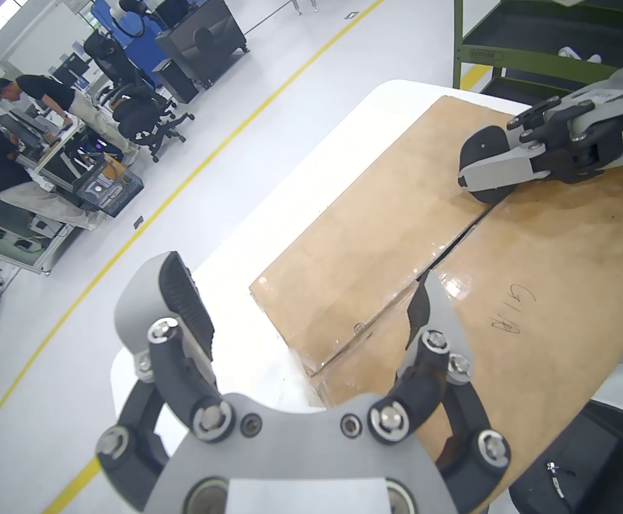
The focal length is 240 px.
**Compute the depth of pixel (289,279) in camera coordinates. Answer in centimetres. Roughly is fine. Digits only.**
24

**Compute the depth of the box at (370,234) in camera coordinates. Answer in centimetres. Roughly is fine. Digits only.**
22

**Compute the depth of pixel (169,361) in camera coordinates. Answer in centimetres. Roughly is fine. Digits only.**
7

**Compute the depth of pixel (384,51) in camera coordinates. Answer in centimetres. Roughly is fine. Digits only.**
169

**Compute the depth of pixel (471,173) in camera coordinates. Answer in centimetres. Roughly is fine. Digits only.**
18

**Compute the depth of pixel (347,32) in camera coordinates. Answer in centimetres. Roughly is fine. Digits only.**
205

